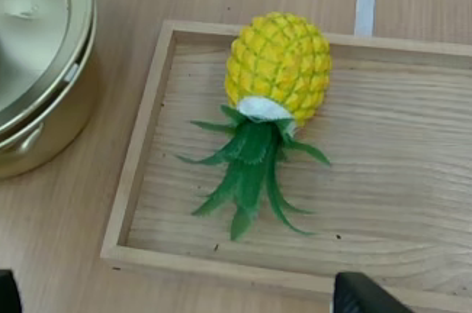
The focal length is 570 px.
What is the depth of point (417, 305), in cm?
28.3
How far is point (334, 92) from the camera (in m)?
0.352
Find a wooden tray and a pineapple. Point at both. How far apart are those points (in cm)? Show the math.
Wooden tray: at (458, 196), depth: about 31.8 cm
Pineapple: at (276, 81), depth: about 29.7 cm
Offset across the image: about 12.1 cm
Depth offset = 31.8 - 29.7 = 2.1 cm
Straight-line distance = sqrt(offset across the image^2 + depth offset^2) = sqrt(12.1^2 + 2.1^2) = 12.3 cm
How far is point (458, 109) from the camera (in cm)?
33.9
